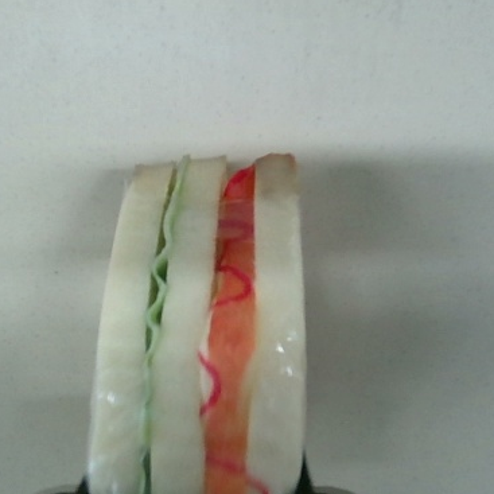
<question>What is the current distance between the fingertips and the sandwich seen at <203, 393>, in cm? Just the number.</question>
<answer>5.8</answer>
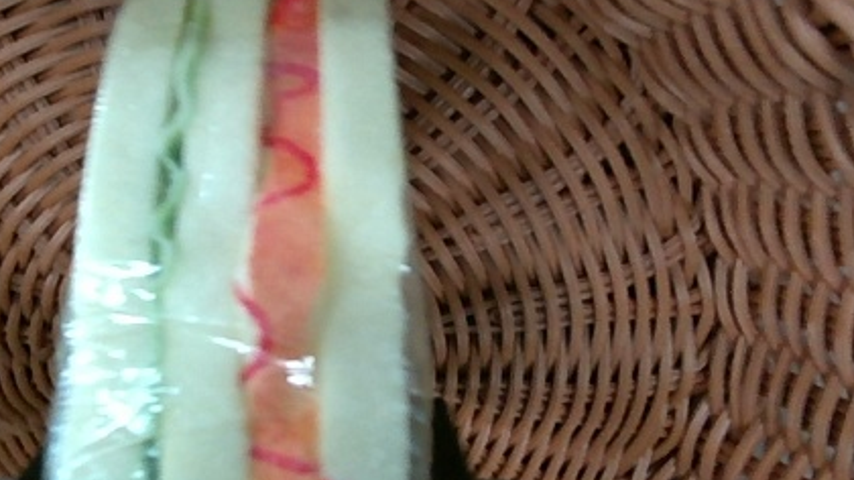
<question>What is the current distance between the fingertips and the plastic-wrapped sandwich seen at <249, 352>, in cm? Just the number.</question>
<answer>6.0</answer>
